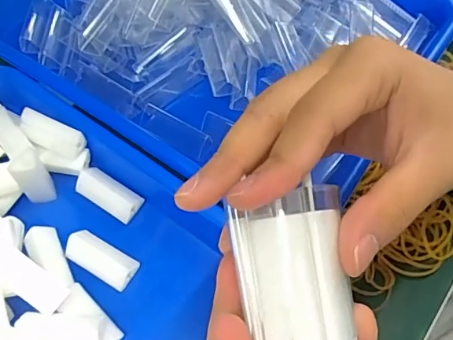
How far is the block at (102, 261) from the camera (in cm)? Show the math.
Edges: (68, 236), (132, 278)
Physical size ≈ 4.8 cm
Size in pixels = sqrt((132 - 68)^2 + (278 - 236)^2) = 77 px
Focal length ≈ 480 px
Distance = focal length * physical size / size in pixels = 480 * 4.8 / 77 = 29.9 cm
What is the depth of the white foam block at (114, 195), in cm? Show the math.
Edges: (78, 174), (136, 213)
Physical size ≈ 4.8 cm
Size in pixels = sqrt((136 - 78)^2 + (213 - 174)^2) = 70 px
Distance = focal length * physical size / size in pixels = 480 * 4.8 / 70 = 32.9 cm
